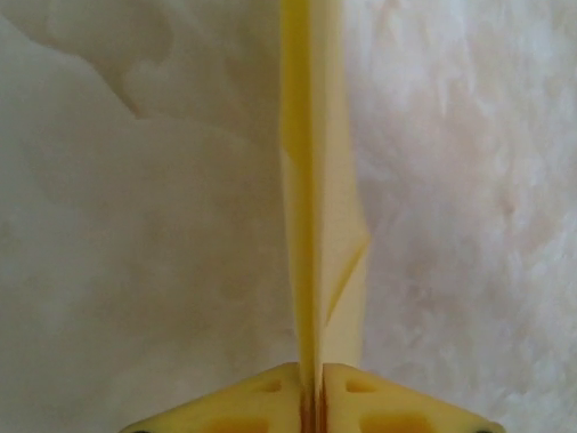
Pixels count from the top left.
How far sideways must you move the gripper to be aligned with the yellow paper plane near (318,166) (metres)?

Right by 0.002 m

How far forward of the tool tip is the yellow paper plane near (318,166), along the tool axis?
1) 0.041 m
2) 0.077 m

2) 0.077 m

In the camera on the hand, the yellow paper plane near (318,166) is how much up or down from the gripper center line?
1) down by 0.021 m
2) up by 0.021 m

2) up by 0.021 m

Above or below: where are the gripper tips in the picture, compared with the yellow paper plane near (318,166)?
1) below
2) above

1) below

